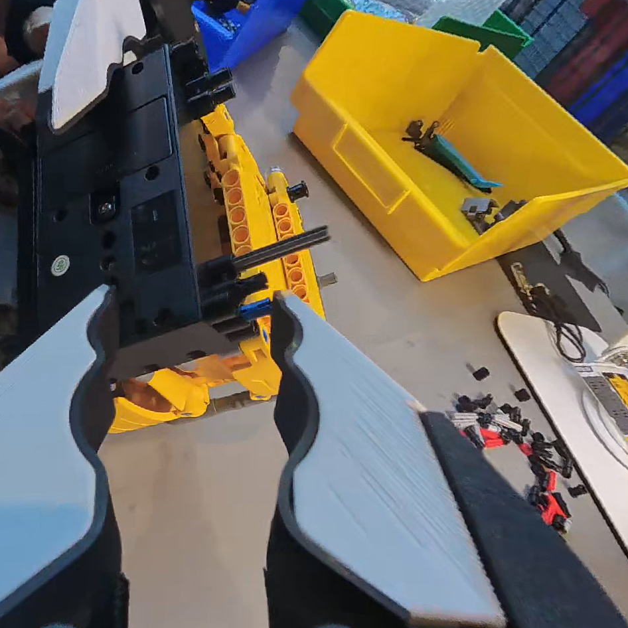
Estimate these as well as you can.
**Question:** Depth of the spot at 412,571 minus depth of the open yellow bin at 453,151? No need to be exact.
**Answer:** -0.58 metres.

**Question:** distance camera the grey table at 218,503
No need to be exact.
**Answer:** 0.23 metres.

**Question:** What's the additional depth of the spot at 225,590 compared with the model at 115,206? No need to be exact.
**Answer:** 0.05 metres.

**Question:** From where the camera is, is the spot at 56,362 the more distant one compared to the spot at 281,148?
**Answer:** No.

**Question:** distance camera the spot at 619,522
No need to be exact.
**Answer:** 0.40 metres.

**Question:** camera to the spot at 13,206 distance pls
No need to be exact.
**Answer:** 0.19 metres.

